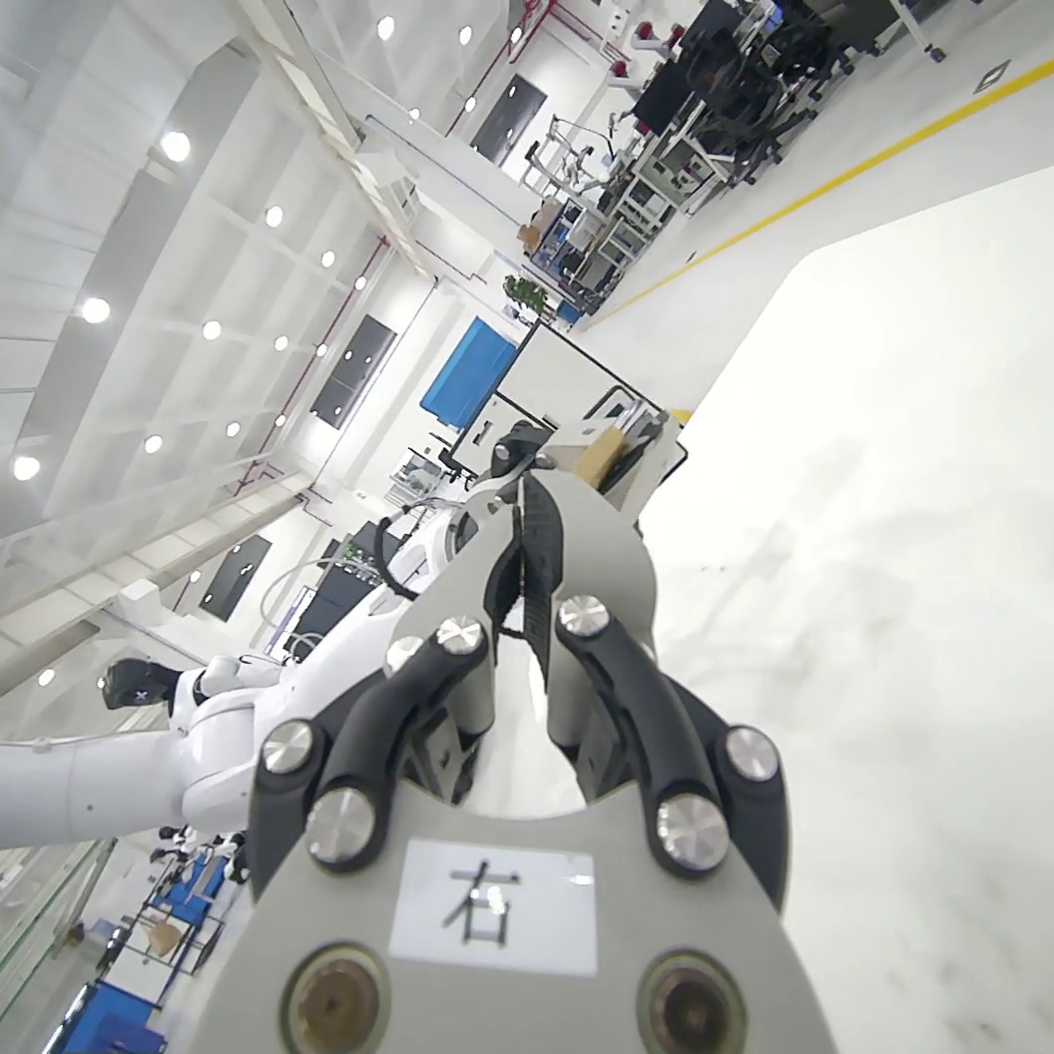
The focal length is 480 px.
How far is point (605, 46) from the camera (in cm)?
513.2
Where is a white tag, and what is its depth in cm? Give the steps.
Pixel: (470, 905)
Edges: (397, 898), (595, 916)
Size in pixels = √((595 − 397)² + (916 − 898)²) = 199 px
Actual size ≈ 2.3 cm
Depth = focal length × actual size / size in pixels = 480 × 2.3 / 199 = 5.5 cm
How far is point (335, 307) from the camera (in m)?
5.86
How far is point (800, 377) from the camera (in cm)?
41.2
